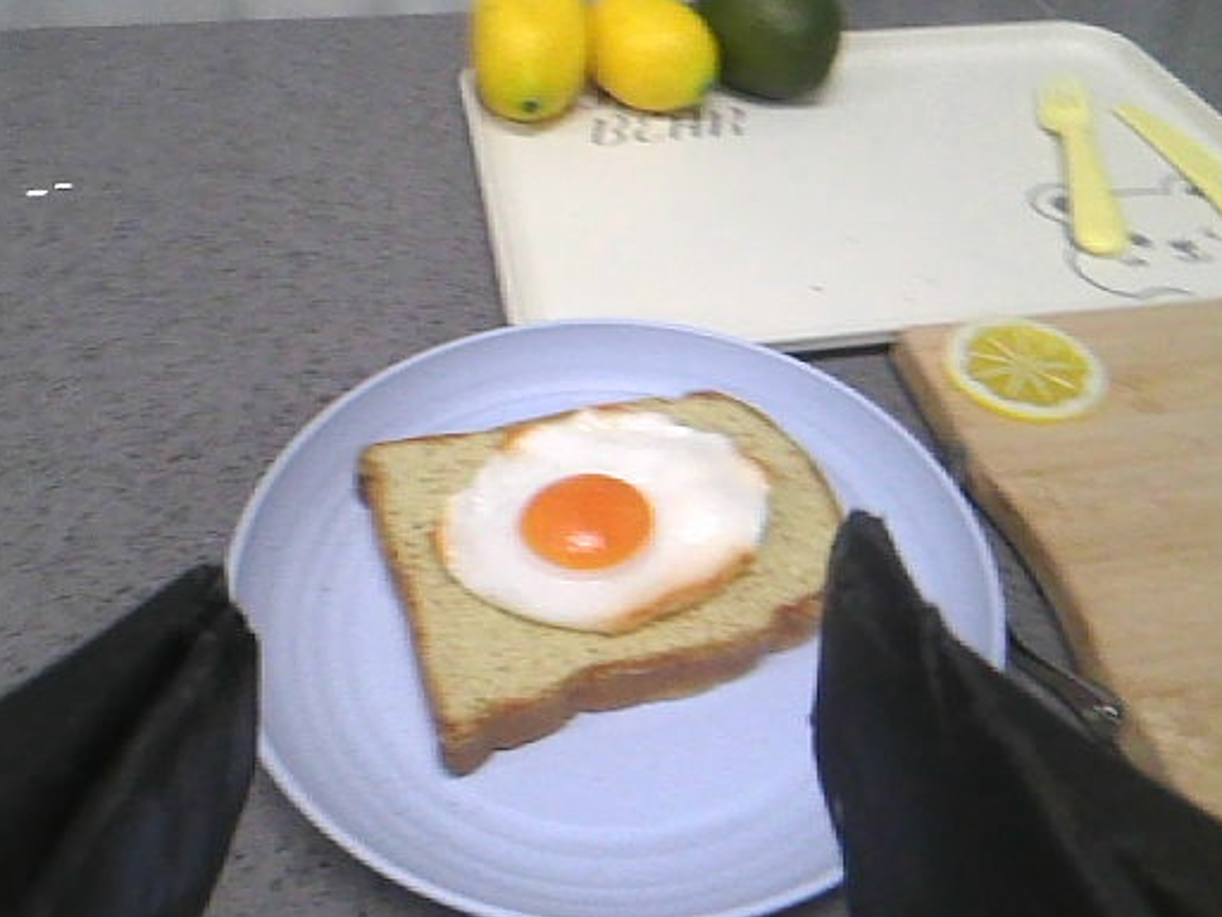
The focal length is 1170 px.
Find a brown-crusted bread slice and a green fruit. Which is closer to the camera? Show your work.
Brown-crusted bread slice: pixel (503, 677), depth ~ 32.2 cm
Green fruit: pixel (775, 15), depth ~ 58.5 cm
Compare the depths: 32.2 < 58.5
Closer to the camera: brown-crusted bread slice
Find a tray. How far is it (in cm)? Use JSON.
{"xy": [875, 210], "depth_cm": 54.4}
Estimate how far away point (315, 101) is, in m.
0.621
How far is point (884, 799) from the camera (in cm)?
9.8
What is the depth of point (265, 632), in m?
0.339
